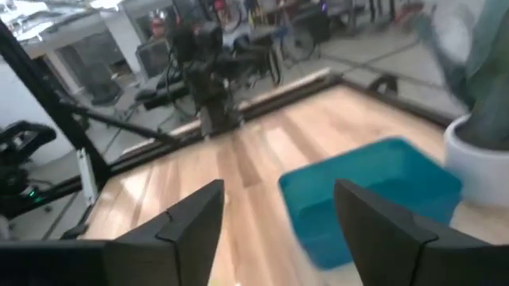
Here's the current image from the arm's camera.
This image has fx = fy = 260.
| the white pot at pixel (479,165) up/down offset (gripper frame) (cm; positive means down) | 6.7 |
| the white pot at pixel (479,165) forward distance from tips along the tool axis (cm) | 16.5 |
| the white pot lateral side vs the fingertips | right |
